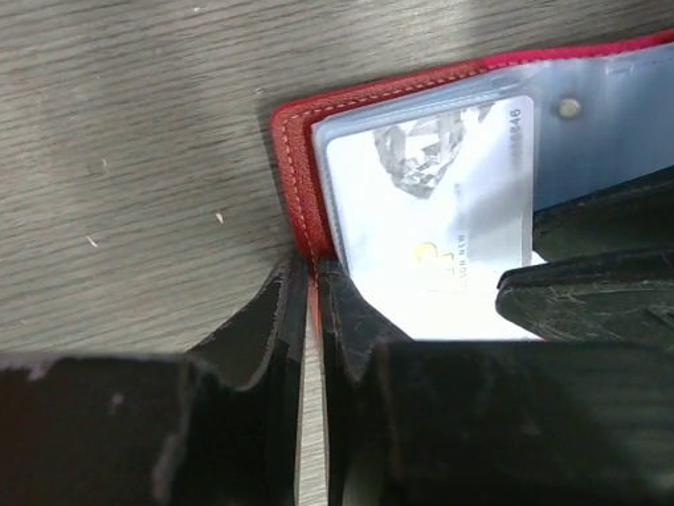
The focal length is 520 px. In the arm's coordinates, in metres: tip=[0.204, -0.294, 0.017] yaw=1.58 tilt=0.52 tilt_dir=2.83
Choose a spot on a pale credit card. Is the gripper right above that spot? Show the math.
Pale credit card: at (432, 192)
Going straight down, the gripper lands at: (309, 265)
Gap right in the picture ≈ 0.031 m
Gap up in the picture ≈ 0.025 m
Picture right, in the arm's axes = (cos(yaw), sin(yaw)) = (cos(1.58), sin(1.58)) = (-0.009, 1.000)
Picture up, in the arm's axes = (-sin(yaw), cos(yaw)) = (-1.000, -0.009)
Move = gap right × picture right + gap up × picture up = 0.031 × (-0.009, 1.000) + 0.025 × (-1.000, -0.009) = (-0.025, 0.031) m
New position = tip + move = (0.204, -0.294) + (-0.025, 0.031) = (0.179, -0.263) m
Distance to move = √((-0.025)² + 0.031²) = 0.040 m
Lined up (within 0.02 m)? 0.040 ≥ 0.02, so no
